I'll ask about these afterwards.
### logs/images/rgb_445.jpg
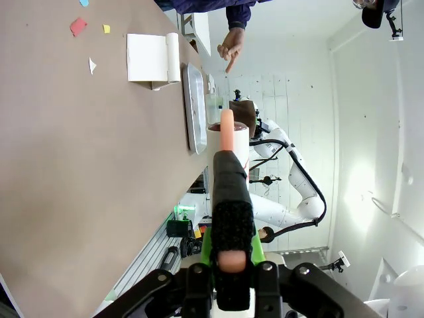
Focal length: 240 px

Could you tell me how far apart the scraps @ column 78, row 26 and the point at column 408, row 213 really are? 2.513 meters
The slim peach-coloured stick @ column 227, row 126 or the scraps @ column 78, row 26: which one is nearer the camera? the slim peach-coloured stick
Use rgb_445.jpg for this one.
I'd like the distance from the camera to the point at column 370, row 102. 2.353 meters
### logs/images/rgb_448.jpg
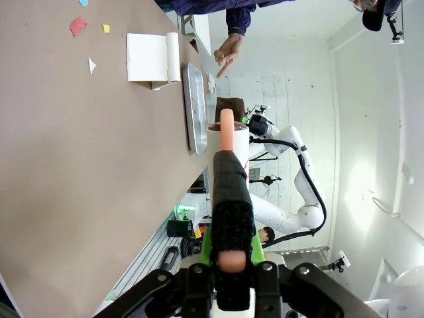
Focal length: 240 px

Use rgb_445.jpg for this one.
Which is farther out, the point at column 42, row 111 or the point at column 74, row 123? the point at column 74, row 123
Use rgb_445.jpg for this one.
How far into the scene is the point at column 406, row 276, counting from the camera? 0.302 meters
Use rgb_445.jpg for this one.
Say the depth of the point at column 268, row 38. 3.500 meters
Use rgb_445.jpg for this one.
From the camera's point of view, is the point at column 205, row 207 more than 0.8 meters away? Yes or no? yes
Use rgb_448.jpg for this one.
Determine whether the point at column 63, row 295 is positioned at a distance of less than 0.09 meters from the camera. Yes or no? no
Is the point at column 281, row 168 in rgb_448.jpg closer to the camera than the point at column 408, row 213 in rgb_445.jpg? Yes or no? no
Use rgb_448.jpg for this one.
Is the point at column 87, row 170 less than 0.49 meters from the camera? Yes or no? yes
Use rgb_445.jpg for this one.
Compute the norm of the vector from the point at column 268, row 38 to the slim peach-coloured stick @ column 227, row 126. 3.962 meters
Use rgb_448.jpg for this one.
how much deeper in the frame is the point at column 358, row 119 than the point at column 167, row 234 1.722 meters
